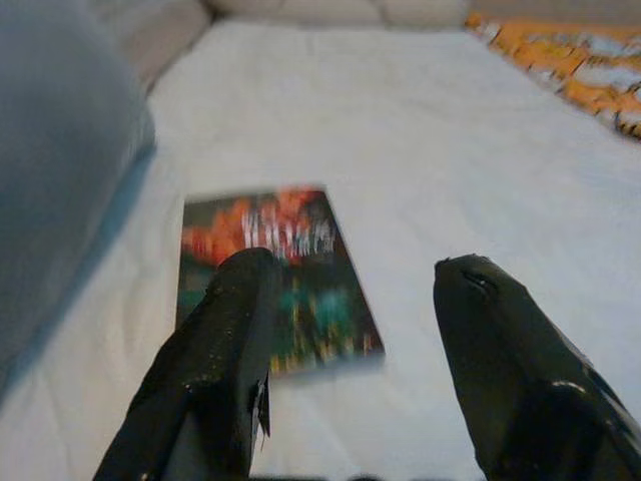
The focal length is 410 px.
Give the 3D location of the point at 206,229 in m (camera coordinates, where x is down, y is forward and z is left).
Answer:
(-0.011, 0.375, 0.107)

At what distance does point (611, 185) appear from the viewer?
1.686ft

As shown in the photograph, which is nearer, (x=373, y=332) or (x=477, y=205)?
(x=373, y=332)

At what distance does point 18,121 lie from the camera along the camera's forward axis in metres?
0.255

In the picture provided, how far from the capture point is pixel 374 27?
1.022m

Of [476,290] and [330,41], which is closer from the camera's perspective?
[476,290]

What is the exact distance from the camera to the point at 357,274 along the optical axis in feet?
1.133

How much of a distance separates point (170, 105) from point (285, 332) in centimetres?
43.3

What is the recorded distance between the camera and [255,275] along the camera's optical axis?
82mm

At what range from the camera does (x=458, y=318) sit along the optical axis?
8.7 centimetres

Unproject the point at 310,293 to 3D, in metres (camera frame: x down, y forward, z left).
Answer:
(0.041, 0.328, 0.010)

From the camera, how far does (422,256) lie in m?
0.386

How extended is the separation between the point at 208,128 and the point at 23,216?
32.2 cm

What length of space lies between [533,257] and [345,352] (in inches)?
8.95

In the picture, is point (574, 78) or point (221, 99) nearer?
point (221, 99)

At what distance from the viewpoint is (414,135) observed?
58.0cm

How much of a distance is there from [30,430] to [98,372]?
45 mm
